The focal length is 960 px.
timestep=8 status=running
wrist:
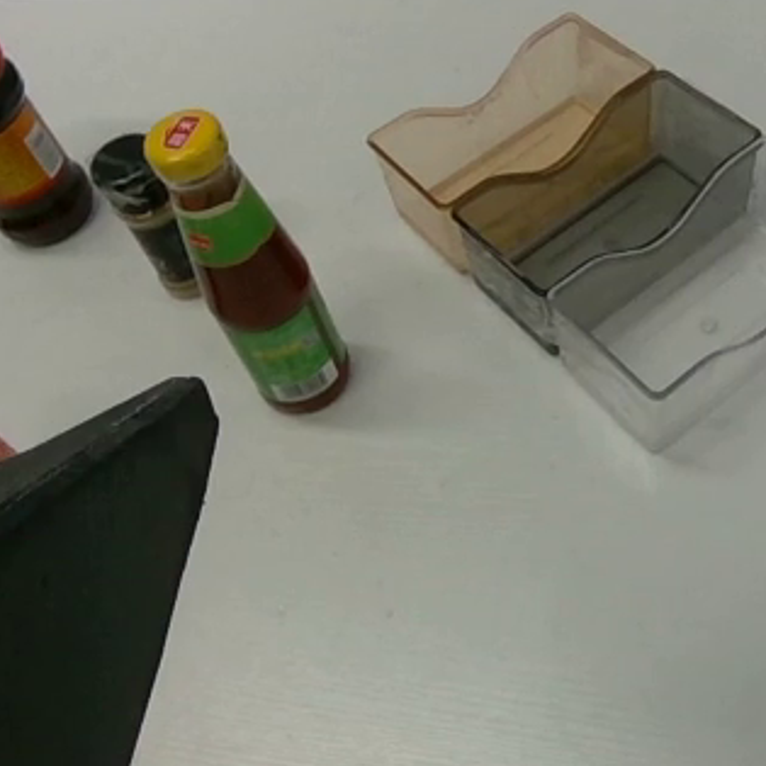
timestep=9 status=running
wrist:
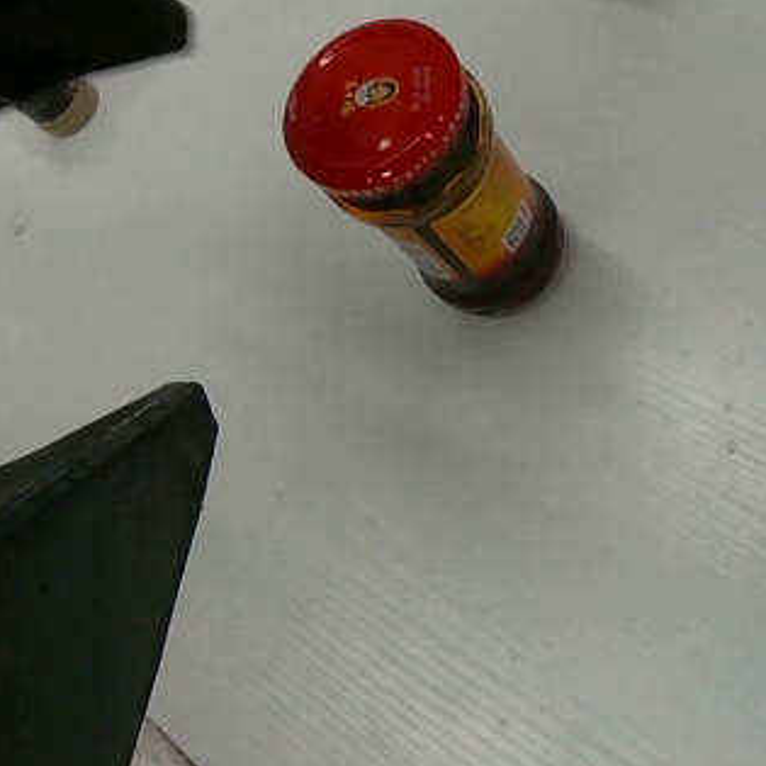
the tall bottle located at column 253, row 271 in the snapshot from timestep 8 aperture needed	0.047 m
